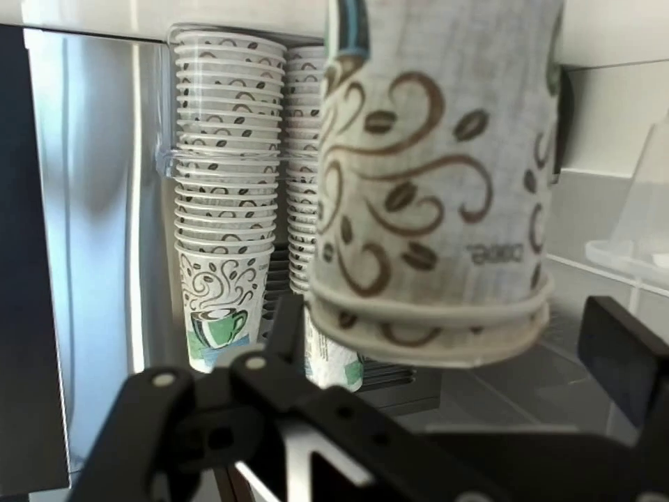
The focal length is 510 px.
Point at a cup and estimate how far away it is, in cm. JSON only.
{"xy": [224, 277], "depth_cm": 43.0}
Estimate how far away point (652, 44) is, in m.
0.377
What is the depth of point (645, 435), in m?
0.086
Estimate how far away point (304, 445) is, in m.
0.092
